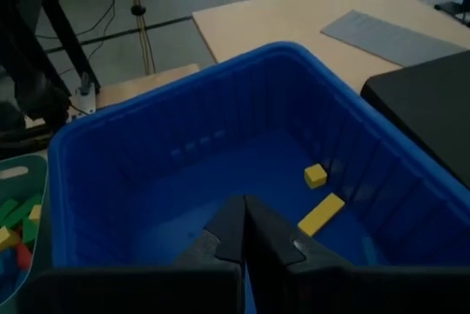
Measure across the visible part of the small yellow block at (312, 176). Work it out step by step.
Actual size ≈ 3.9 cm
Edges: (305, 180), (325, 171)
Size in the image = √((325 − 305)² + (180 − 171)²) = 22 px
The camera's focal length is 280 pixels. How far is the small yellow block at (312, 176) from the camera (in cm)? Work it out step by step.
Depth = focal length × actual size ÷ size in the image = 280 × 3.9 ÷ 22 = 49.6 cm
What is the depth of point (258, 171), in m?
0.573
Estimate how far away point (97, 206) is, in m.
0.461
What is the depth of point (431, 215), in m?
0.321
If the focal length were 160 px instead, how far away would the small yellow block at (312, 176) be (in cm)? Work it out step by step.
Depth = focal length × actual size ÷ size in the image = 160 × 3.9 ÷ 22 = 28.4 cm
